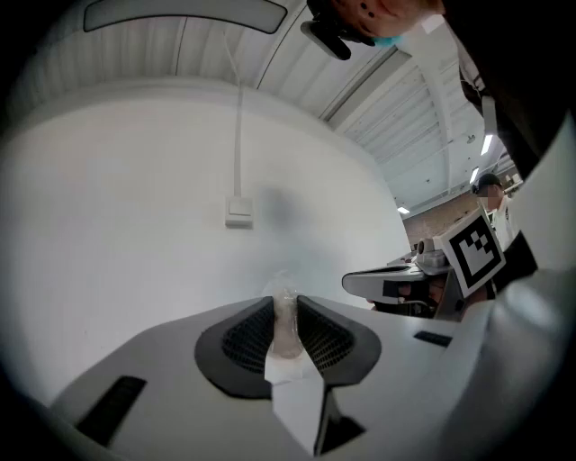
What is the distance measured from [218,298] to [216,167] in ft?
1.439

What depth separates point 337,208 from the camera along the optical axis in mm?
709

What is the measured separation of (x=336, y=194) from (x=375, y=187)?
0.780 meters

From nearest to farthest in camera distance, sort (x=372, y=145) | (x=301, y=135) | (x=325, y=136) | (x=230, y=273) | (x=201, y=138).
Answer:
(x=230, y=273)
(x=201, y=138)
(x=301, y=135)
(x=325, y=136)
(x=372, y=145)

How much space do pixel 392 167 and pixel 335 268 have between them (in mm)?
2298

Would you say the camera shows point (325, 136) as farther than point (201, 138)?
Yes

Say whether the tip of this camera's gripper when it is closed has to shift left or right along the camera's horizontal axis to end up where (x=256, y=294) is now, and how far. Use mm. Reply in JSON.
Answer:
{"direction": "left", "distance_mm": 97}

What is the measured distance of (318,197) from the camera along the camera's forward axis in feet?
2.151

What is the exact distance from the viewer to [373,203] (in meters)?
1.014

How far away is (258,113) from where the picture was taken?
0.685 m

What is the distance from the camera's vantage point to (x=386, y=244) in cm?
91.8

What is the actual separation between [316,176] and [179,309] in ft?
2.638

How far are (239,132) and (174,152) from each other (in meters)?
0.319

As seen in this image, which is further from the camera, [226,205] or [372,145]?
[372,145]

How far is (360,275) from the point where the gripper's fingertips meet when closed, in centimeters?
10.2

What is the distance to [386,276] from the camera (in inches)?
5.26

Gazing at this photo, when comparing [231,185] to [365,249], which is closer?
[231,185]

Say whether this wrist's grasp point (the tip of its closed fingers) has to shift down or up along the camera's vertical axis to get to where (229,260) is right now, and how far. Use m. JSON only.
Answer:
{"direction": "down", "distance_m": 0.037}

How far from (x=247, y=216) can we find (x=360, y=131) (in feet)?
5.555

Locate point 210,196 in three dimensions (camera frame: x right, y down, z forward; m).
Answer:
(-0.249, -0.107, 0.401)

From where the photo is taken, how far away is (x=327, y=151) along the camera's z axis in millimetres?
904

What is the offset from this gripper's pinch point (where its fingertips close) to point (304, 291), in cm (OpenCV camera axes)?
(5.5, 16.6, 34.5)

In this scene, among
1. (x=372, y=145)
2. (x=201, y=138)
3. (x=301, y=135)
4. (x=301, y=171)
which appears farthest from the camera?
(x=372, y=145)

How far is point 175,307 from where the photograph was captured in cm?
26.4

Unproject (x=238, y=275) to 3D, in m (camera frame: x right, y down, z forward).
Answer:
(-0.141, 0.134, 0.369)

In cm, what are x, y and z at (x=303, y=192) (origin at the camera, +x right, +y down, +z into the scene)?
(7.8, -17.4, 61.4)

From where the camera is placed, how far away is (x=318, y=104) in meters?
1.022
